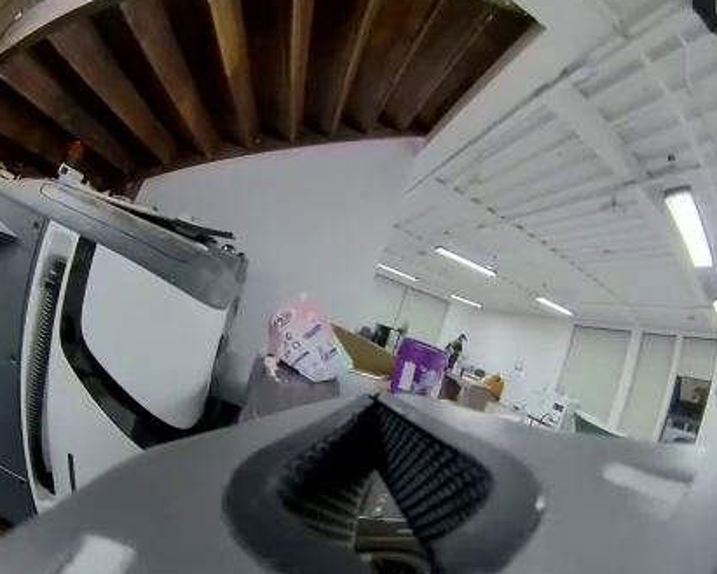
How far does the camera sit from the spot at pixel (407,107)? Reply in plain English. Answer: 1.49 m, roughly.
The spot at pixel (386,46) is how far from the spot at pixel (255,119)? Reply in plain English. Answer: Roughly 0.85 m.
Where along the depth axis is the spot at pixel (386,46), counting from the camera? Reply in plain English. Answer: I'd estimate 0.94 m.
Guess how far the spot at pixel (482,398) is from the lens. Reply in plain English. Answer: 4.23 m or so.
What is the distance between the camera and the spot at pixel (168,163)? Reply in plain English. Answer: 1.37 m.
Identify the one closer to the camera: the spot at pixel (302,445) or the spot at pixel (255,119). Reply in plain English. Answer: Pretty sure it's the spot at pixel (302,445).
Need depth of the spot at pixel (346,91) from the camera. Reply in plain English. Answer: That's 1.19 m.
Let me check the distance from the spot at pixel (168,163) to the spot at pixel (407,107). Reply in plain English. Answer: Roughly 1.60 m in a straight line.
